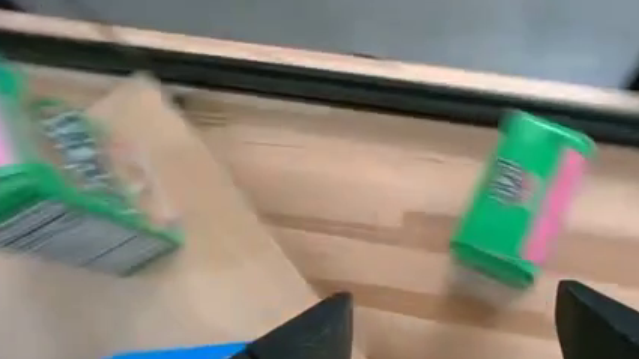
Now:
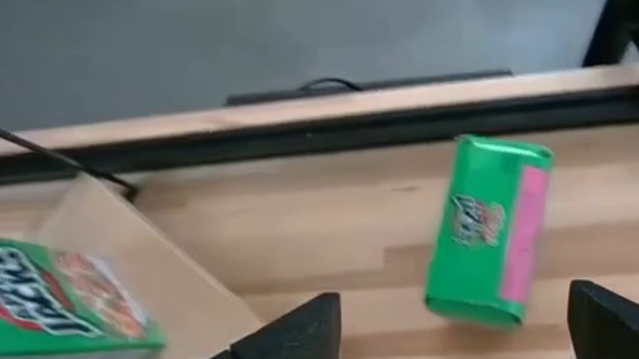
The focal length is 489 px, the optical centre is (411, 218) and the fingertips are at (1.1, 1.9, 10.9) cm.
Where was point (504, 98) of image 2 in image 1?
[552, 99]
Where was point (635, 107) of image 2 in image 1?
out of view
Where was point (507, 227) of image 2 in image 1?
[540, 196]
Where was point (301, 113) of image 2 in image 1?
[357, 68]
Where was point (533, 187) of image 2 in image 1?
[571, 167]
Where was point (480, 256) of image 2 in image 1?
[511, 214]
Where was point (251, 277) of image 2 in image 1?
[276, 206]
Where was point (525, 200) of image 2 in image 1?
[562, 177]
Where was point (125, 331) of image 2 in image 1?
[153, 219]
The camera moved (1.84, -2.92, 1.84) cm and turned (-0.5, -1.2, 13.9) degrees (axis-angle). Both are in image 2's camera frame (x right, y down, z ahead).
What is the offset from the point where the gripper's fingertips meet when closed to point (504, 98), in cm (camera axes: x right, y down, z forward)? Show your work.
Match in image 1: (552, 99)
Lens distortion: small
Without the rotation = (552, 99) rotated by (0.5, 1.2, -13.9) degrees = (530, 62)
Shift in y = 62 - 98 = -36 px
Pixels from centre = 62 - 218 = -156 px
Depth = (focal length · move down - pixels from centre · move ahead) / shift = (489 · (-2.92) - (-156) · 1.84) / (-36) = (-1427.88 - (-287.04)) / (-36) = -1140.84 / (-36) = 31.7 cm
Right of the camera = (x - centre x) · depth / focal length = (504 - 411) · 31.7 / 489 = 6.0 cm
Down from the camera = (y - centre y) · depth / focal length = (98 - 218) · 31.7 / 489 = -7.8 cm
Offset = (right, down, depth) - fingertips = (6.0, -7.8, 31.7) - (1.1, 1.9, 10.9) = (4.9, -9.7, 20.8) cm
Between the fingers? no
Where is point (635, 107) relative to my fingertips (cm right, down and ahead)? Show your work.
Match in image 1: out of view, so can't triangulate
Depth by eye ≈ 30.9 cm
Right of the camera = (x - centre x) · depth / focal length = (635 - 411) · 30.9 / 489 = 14.2 cm
Down from the camera = (y - centre y) · depth / focal length = (107 - 218) · 30.9 / 489 = -7.0 cm
Offset = (right, down, depth) - fingertips = (14.2, -7.0, 30.9) - (1.1, 1.9, 10.9) = (13.1, -8.9, 20.0) cm
Between the fingers? no
